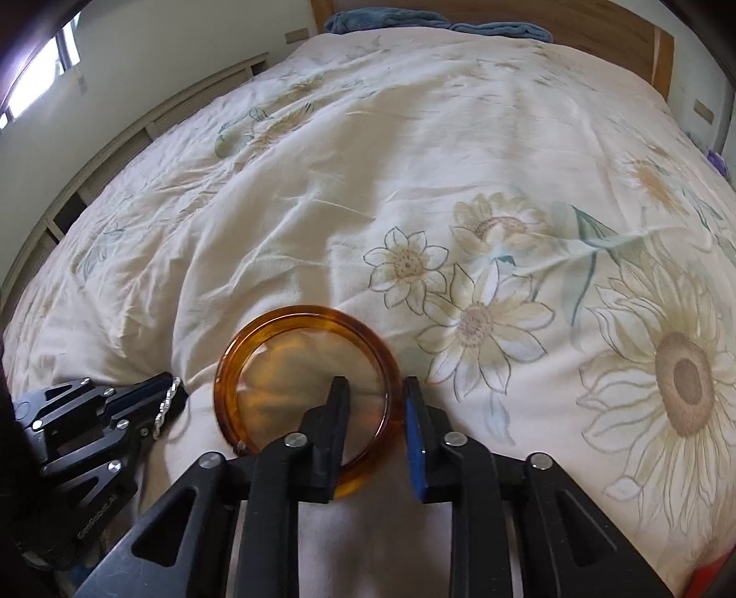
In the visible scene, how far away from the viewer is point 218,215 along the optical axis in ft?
0.427

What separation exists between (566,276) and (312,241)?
12.0 centimetres

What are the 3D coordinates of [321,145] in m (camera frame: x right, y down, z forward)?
(-0.035, -0.110, 0.160)

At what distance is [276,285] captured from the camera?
4.93 inches

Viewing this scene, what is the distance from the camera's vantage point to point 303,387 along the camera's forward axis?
102 mm

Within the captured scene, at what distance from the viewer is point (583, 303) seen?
3.59 inches

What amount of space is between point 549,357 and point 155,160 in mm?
646

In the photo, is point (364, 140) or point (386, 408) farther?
point (364, 140)

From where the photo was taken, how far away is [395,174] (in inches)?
6.42

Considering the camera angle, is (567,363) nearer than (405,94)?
Yes

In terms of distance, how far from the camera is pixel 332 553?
0.071 meters

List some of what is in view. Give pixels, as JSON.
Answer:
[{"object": "jewelry box", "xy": [710, 572]}]

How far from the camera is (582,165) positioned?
153 millimetres

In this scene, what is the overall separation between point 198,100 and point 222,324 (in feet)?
5.501

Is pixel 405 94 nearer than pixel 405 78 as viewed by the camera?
Yes

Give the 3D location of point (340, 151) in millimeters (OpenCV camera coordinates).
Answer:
(-22, -106, 162)

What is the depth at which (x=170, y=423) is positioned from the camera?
103 mm

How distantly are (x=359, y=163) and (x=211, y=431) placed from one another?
0.170 meters
